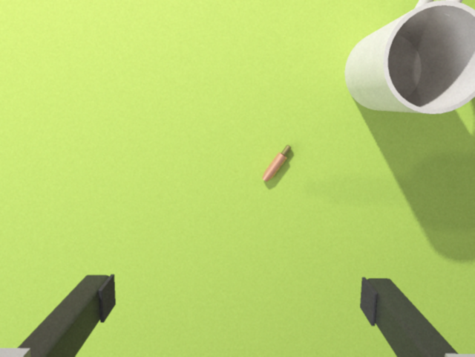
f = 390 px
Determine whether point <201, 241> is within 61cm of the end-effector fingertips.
Yes.
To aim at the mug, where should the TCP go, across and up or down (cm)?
16.6 to the right; 11.8 up
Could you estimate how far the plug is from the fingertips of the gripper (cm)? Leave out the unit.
23.1
